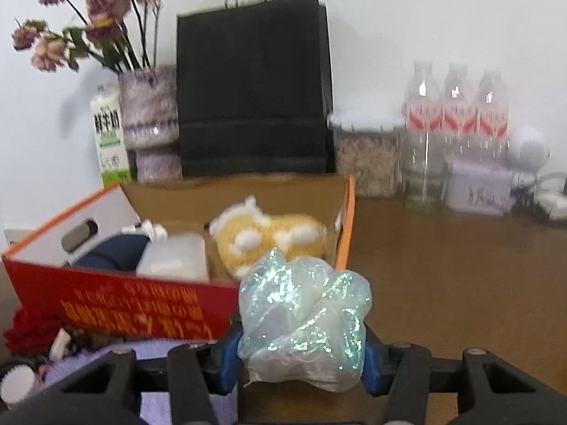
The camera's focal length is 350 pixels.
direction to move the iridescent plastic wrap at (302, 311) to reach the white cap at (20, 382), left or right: left
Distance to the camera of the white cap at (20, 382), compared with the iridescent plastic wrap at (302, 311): farther.
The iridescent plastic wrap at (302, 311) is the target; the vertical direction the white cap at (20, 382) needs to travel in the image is up.
